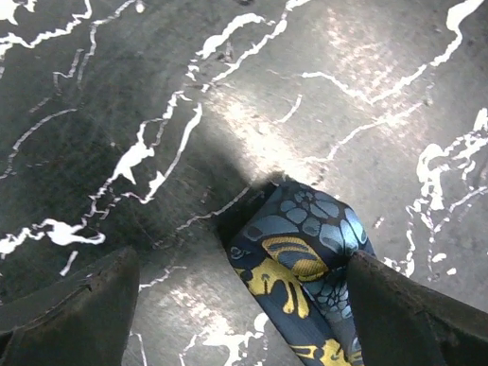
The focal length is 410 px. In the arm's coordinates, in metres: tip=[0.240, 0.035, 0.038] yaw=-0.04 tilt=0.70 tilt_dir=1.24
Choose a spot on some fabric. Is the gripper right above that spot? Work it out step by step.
Fabric: at (295, 244)
Going straight down, the gripper lands at: (240, 256)
Error right in the image ≈ 0.016 m
Error up in the image ≈ 0.009 m
Image right, in the arm's axes = (cos(yaw), sin(yaw)) = (cos(-0.04), sin(-0.04)) = (0.999, -0.040)
Image up, in the arm's axes = (-sin(yaw), cos(yaw)) = (0.040, 0.999)
Move = error right × image right + error up × image up = 0.016 × (0.999, -0.040) + 0.009 × (0.040, 0.999) = (0.016, 0.008) m
Goal = tip + move = (0.240, 0.035) + (0.016, 0.008) = (0.256, 0.043) m
Length of the move = √(0.016² + 0.008²) = 0.018 m
Lined up (within 0.02 m)? 0.018 < 0.02, so yes
